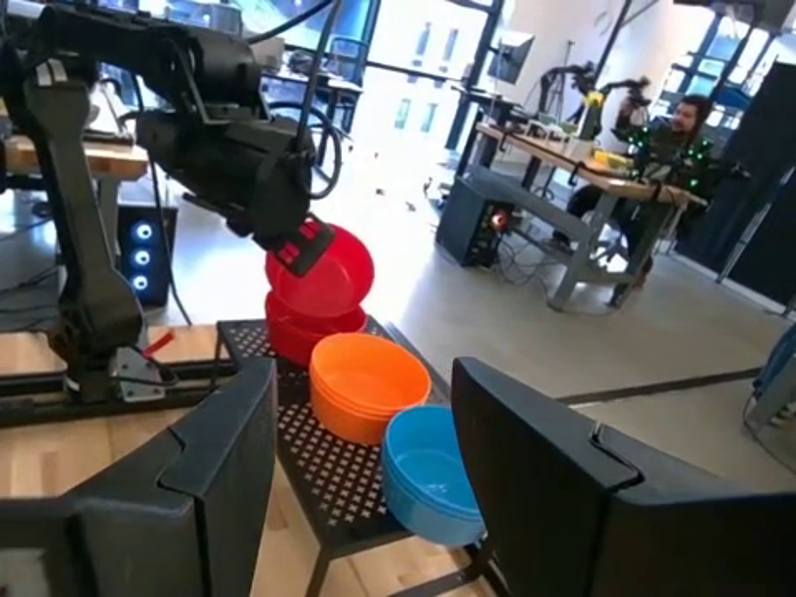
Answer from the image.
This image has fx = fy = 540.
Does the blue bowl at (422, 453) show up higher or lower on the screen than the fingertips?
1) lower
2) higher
1
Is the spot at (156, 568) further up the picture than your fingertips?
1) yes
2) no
2
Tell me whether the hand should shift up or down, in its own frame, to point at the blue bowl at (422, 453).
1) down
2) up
1
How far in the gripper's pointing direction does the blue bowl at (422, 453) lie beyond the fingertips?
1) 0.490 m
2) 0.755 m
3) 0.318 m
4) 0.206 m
3
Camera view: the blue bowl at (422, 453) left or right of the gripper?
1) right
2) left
1
